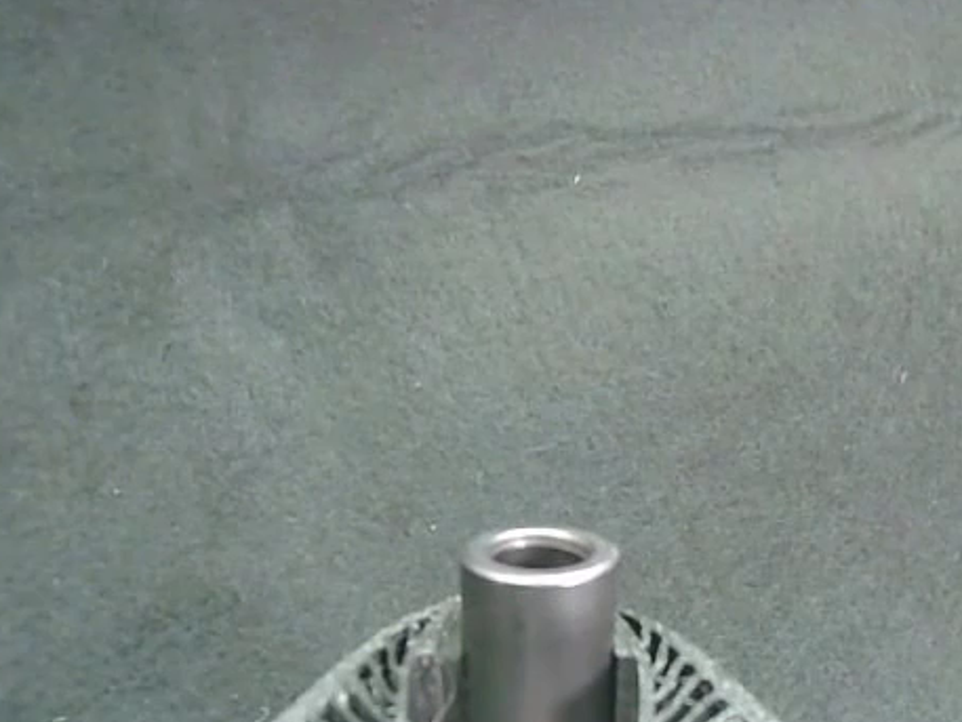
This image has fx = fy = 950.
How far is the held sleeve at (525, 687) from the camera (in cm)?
11.8
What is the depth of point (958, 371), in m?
0.242
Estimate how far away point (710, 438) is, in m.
0.211
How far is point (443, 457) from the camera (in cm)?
19.0
